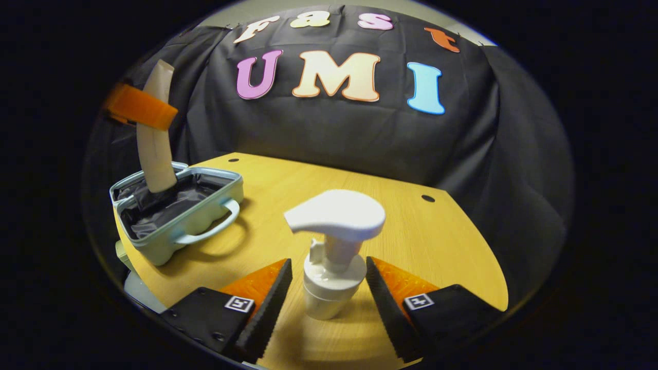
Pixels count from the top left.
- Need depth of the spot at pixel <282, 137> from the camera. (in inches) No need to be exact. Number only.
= 28
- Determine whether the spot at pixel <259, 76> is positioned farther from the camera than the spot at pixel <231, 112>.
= No.
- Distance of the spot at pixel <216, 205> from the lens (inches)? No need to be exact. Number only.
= 12
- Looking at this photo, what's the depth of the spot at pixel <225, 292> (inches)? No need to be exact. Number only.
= 3
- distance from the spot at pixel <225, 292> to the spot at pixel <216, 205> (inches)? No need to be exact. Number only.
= 11
